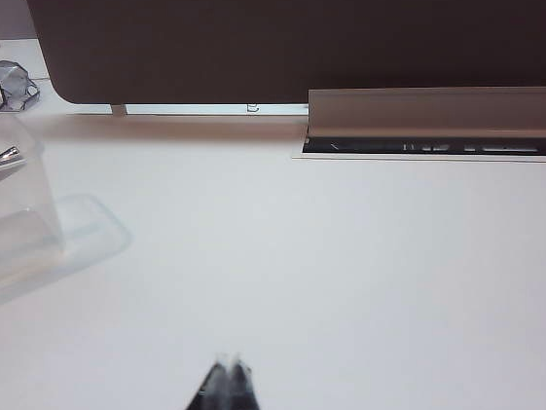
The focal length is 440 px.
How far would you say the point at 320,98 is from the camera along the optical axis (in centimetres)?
61.7

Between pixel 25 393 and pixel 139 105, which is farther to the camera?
pixel 139 105

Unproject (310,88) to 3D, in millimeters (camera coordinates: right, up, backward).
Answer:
(55, 170, -643)

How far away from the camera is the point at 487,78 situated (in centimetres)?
59.5

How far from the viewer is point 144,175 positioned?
536 millimetres

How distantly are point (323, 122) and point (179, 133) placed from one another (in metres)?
0.212

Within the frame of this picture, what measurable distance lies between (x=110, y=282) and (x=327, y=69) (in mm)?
421

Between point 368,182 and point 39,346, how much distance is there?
349mm

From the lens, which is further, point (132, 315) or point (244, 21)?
point (244, 21)

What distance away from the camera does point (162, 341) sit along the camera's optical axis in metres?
0.306

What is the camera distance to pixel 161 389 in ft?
0.895

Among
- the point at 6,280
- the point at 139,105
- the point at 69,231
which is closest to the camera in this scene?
the point at 6,280

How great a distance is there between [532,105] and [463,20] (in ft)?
0.467

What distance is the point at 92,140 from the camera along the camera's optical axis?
64.6 centimetres

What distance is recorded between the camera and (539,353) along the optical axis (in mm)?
284

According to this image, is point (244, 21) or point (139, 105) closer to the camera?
point (244, 21)

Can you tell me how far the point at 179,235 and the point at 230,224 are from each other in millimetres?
50

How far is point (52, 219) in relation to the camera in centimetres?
44.5

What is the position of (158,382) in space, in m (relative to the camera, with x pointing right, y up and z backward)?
(-0.072, -0.111, -0.277)

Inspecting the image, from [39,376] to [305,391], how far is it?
0.561ft

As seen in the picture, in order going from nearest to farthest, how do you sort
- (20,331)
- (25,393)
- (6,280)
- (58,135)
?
(25,393)
(20,331)
(6,280)
(58,135)

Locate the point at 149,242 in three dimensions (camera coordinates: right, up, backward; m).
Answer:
(-0.115, -0.035, -0.410)

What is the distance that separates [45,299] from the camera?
1.148 feet
